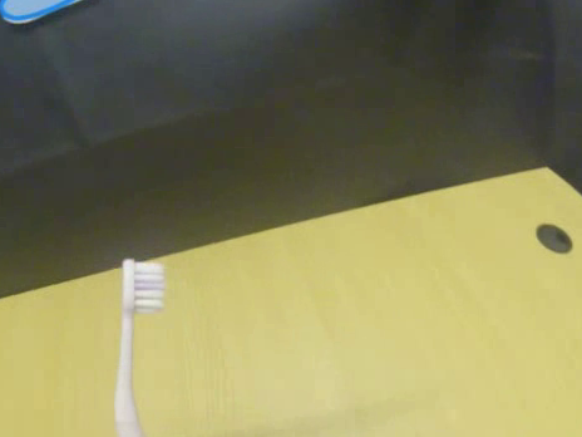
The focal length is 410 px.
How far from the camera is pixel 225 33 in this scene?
36.1cm

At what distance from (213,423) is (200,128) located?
32.4 cm

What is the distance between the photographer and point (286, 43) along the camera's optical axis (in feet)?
1.250

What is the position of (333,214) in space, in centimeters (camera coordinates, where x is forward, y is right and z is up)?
(52.7, 5.5, 0.8)

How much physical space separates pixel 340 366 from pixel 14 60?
1.498 ft

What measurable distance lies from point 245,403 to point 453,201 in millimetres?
400

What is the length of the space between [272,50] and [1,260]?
0.452m

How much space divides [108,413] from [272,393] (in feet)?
0.487

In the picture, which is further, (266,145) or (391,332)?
(266,145)

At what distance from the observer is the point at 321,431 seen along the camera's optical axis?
0.272 metres

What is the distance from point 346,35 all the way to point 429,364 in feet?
1.171

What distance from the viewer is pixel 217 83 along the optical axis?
0.390m

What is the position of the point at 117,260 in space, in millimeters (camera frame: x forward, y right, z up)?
(481, -222, -59)

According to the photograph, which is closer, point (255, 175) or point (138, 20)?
point (138, 20)

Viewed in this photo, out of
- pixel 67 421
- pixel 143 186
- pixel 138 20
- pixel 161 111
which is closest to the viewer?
pixel 67 421

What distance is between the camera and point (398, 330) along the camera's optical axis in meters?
0.355

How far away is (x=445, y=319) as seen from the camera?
0.360 meters

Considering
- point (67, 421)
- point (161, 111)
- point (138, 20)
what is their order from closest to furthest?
point (67, 421)
point (138, 20)
point (161, 111)

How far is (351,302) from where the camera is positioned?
15.51 inches

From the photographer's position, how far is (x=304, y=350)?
346mm

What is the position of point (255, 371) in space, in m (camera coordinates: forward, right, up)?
(0.329, -0.025, -0.149)

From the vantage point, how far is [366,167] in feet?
1.628
